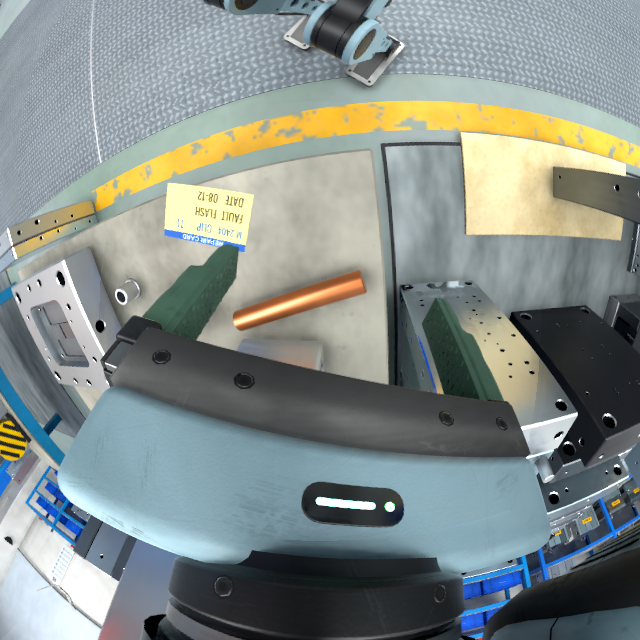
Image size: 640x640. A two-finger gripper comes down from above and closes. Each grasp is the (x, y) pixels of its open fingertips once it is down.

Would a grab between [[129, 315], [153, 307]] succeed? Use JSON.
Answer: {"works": false, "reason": "misses"}

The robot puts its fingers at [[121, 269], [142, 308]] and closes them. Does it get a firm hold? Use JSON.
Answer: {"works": true}

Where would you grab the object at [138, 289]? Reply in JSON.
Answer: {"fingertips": [[126, 275], [136, 302]]}

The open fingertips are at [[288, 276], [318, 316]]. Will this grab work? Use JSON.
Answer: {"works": true}

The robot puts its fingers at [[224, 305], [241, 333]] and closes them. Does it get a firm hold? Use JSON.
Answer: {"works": false, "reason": "slips"}

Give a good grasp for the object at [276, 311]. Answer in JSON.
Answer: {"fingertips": [[289, 281], [304, 314]]}

